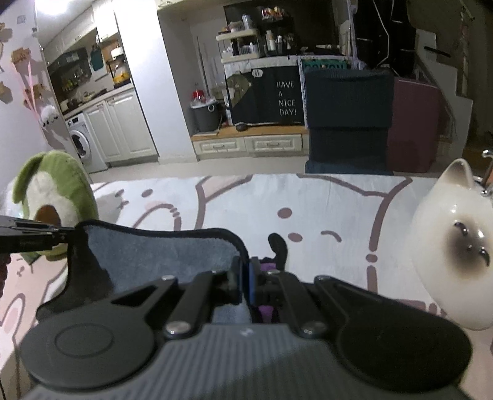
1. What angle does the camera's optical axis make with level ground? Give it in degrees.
39
